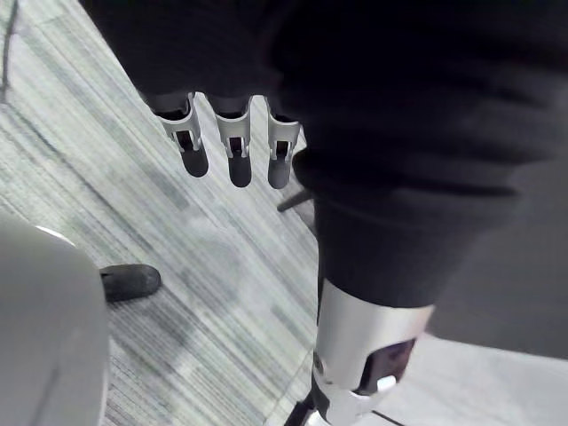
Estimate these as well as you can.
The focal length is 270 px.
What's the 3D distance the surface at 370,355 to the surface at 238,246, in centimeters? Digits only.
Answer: 61.6
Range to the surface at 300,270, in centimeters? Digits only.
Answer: 76.2
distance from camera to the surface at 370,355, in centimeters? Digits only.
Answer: 8.1
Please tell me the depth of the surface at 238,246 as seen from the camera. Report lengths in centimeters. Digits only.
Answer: 67.7
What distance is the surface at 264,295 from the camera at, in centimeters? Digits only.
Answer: 69.7
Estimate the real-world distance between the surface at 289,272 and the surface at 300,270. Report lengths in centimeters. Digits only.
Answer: 3.5
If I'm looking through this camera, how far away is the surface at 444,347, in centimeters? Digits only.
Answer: 59.0
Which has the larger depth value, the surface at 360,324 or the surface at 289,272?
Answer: surface at 289,272
